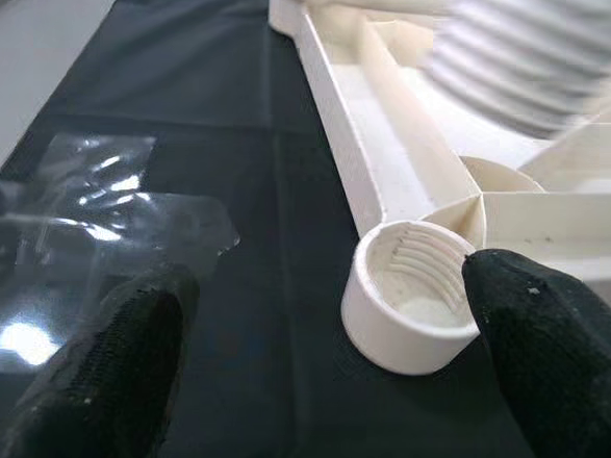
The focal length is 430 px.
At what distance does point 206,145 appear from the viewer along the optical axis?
330 mm

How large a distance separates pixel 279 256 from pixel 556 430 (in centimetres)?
19.6

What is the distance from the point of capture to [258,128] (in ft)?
1.156

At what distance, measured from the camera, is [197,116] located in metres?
0.358

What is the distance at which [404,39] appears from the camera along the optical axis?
428mm

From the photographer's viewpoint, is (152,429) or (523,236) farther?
(523,236)

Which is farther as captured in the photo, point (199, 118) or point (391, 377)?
point (199, 118)

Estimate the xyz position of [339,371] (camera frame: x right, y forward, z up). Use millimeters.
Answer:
(17, 208, -70)

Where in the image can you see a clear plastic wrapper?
[93,231]

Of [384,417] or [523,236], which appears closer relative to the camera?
[384,417]

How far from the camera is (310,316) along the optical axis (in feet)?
0.747

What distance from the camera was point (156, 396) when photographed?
7.3cm

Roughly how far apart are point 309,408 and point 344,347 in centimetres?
3.6

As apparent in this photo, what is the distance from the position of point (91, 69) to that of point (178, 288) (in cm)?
40.2

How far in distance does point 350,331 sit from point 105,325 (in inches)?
6.30

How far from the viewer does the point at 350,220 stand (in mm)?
282

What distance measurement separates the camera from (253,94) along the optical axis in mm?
390

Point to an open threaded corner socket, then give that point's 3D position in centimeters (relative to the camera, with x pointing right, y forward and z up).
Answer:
[409,303], at (5.6, 22.7, -4.0)

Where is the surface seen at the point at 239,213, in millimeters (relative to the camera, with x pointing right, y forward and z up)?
(-43, 280, 10)
